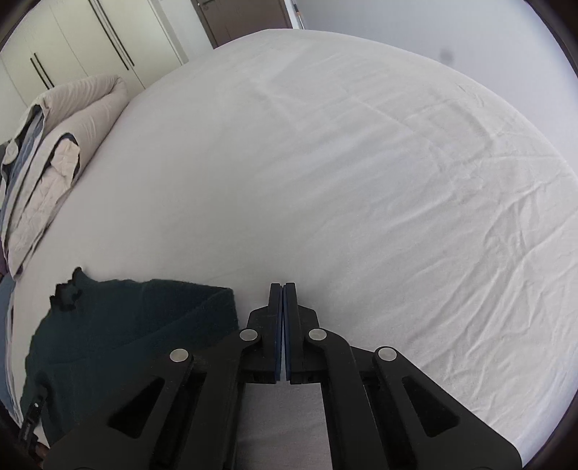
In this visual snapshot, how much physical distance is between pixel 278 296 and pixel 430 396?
8.1 centimetres

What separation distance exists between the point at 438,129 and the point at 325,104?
11.5 cm

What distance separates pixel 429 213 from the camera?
0.120m

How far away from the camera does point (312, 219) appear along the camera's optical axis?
0.463 feet

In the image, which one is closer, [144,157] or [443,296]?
[443,296]

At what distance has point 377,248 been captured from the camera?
121 mm

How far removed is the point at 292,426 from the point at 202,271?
0.113 metres

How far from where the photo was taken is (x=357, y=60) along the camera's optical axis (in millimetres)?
238

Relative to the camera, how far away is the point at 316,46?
312 millimetres

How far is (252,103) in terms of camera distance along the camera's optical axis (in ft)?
0.807

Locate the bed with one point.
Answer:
(362, 162)

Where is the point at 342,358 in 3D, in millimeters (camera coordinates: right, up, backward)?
(18, -41, -65)

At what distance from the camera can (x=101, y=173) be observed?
31.9 cm

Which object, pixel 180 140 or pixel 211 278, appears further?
pixel 180 140

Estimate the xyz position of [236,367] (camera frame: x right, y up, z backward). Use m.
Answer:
(-0.016, -0.042, -0.061)

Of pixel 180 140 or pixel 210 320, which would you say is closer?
pixel 210 320

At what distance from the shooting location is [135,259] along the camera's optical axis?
0.170 metres

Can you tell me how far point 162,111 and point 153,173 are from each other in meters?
0.245
